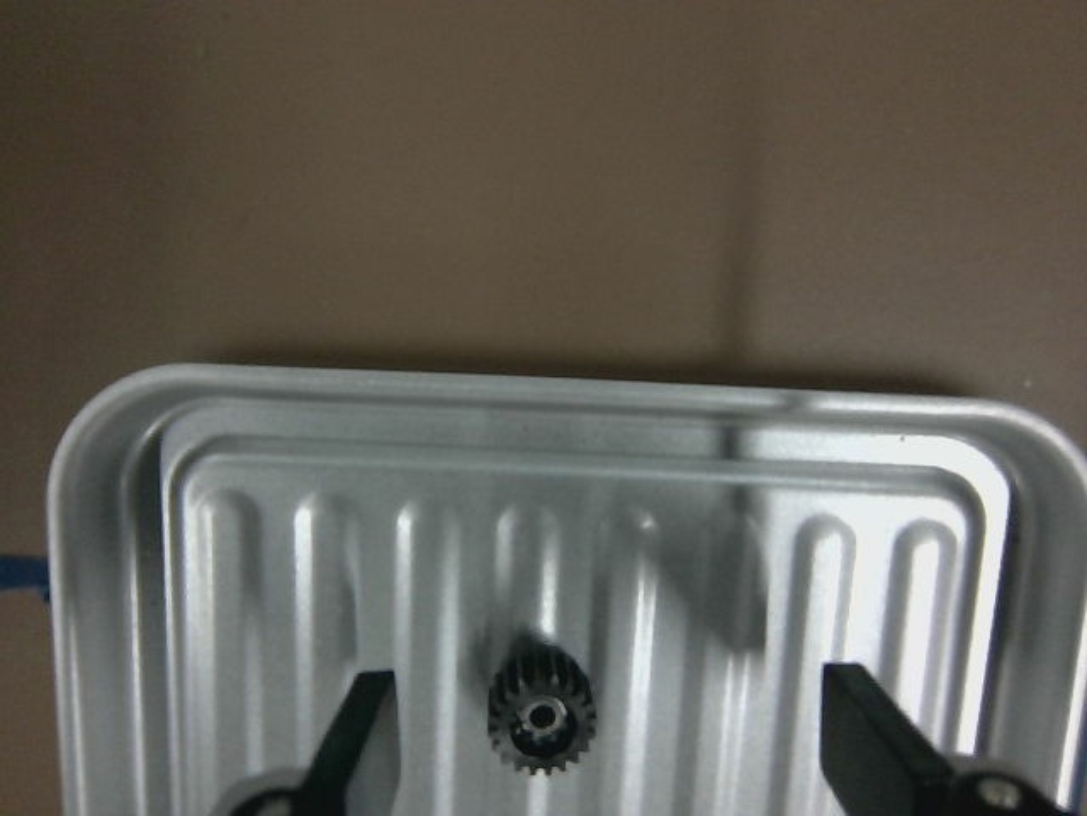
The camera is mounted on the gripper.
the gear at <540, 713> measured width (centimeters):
2.1
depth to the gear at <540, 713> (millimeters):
157
